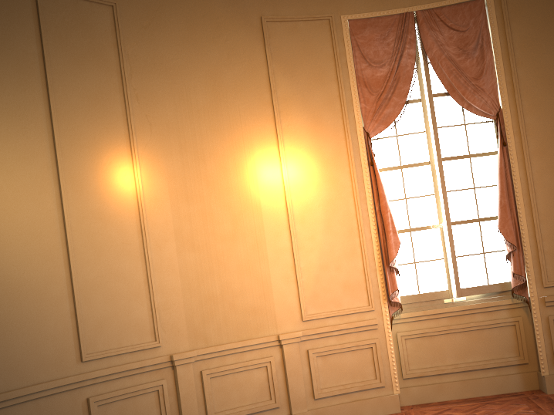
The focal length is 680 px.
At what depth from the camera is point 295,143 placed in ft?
20.9

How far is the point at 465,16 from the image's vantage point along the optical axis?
21.3 feet

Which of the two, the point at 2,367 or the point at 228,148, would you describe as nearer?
the point at 2,367

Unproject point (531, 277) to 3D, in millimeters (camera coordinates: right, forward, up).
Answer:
(2333, 6122, -637)

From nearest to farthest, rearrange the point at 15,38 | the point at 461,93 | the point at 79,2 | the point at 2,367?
the point at 2,367, the point at 15,38, the point at 79,2, the point at 461,93

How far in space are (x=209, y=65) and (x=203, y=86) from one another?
208mm

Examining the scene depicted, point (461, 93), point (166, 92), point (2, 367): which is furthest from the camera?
point (461, 93)

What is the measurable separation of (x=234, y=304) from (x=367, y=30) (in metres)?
2.87

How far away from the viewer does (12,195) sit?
478cm

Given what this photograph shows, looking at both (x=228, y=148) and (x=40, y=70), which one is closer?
(x=40, y=70)

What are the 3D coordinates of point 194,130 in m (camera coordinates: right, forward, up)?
(-0.71, 6.00, 0.66)

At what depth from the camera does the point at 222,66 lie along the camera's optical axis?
20.5 feet

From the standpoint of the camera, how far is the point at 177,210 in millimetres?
5785

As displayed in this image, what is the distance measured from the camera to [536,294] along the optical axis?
6099 millimetres

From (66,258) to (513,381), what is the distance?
4.17 metres

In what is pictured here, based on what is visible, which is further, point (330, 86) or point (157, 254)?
point (330, 86)

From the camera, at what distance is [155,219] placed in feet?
18.6

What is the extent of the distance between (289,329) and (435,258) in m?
1.61

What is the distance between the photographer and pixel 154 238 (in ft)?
18.4

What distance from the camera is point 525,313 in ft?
20.9

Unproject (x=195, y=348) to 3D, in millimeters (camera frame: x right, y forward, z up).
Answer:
(-674, 5662, -1168)

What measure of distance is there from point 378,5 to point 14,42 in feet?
10.9

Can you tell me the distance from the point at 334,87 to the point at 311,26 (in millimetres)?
611
